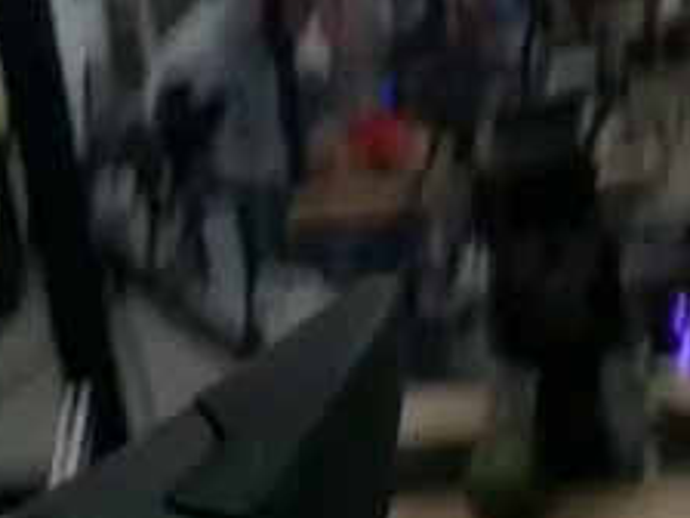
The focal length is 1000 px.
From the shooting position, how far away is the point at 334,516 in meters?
0.080

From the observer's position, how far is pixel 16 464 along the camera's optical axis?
3.083 ft

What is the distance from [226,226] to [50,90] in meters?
1.492

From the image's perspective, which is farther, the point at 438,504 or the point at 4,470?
the point at 4,470

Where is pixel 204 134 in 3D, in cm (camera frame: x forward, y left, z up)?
(227.4, 30.3, 28.1)

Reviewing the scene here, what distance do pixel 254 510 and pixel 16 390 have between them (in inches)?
42.64

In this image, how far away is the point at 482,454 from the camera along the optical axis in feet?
2.332

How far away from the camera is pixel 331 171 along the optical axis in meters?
2.322

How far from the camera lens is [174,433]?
0.242ft

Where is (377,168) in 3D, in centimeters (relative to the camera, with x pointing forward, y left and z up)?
(228.4, -7.9, 20.9)

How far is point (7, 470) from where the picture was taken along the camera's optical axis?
0.928m

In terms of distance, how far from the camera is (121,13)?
4.132 m

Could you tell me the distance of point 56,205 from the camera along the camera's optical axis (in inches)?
30.36

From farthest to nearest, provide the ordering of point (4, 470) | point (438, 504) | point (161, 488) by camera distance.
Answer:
point (4, 470)
point (438, 504)
point (161, 488)

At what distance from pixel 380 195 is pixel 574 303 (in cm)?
155.0

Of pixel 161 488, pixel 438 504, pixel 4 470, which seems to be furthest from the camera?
pixel 4 470

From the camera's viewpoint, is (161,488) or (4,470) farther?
(4,470)

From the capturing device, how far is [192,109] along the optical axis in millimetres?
2254

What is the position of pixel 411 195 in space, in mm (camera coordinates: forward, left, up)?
(2101, -143, 134)

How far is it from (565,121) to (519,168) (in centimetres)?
5.1

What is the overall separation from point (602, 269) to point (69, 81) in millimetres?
425

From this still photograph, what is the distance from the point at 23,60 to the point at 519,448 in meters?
0.450
